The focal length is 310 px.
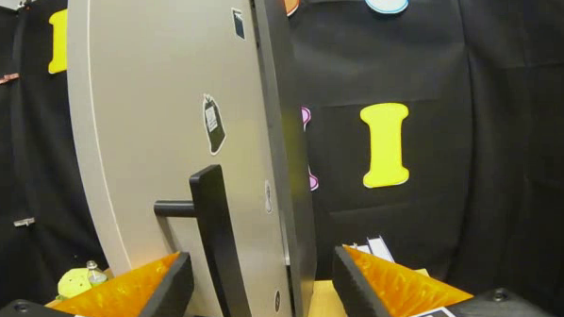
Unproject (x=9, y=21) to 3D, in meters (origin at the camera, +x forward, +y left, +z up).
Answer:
(0.785, 1.145, 0.618)

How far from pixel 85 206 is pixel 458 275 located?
1327 mm

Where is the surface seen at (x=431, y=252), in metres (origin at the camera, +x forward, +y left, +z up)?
(0.917, -0.504, -0.375)

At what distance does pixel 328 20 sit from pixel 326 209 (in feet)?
2.098

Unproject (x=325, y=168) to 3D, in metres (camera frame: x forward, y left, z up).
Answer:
(0.889, -0.127, -0.034)

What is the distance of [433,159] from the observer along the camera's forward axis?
33.85 inches

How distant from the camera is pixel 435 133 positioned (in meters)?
0.843

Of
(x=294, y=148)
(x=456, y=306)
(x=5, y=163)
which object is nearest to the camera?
(x=456, y=306)

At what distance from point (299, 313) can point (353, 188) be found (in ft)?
1.632

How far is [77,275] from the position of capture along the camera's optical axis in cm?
67.6

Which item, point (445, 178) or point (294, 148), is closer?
point (294, 148)

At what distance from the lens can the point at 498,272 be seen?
719 mm

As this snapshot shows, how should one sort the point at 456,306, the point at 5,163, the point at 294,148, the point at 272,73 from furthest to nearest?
1. the point at 5,163
2. the point at 294,148
3. the point at 272,73
4. the point at 456,306

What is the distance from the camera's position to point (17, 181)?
32.86 inches

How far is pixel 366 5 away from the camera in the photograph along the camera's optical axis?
782 mm

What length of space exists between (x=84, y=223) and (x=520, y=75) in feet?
4.818

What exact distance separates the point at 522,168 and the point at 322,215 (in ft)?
2.011

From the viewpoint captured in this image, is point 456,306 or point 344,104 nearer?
point 456,306

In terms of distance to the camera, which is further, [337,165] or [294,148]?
[337,165]

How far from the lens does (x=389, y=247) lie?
925mm

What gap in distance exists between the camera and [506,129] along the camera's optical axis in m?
0.700

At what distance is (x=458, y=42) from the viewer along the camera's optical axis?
77.6 centimetres

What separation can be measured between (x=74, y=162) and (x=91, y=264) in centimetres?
45.7
